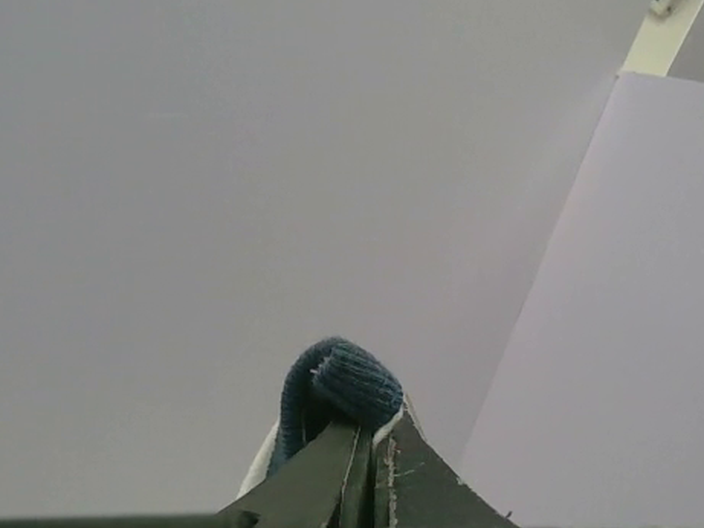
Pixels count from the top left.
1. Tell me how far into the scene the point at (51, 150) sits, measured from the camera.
About 0.47 m.
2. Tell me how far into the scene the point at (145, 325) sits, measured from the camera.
About 0.56 m.
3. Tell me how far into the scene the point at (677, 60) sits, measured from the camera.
About 0.92 m.
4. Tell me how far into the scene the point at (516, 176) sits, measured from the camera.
About 0.84 m.
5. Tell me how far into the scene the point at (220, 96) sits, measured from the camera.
About 0.54 m.
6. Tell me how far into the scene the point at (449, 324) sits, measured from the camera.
About 0.86 m.
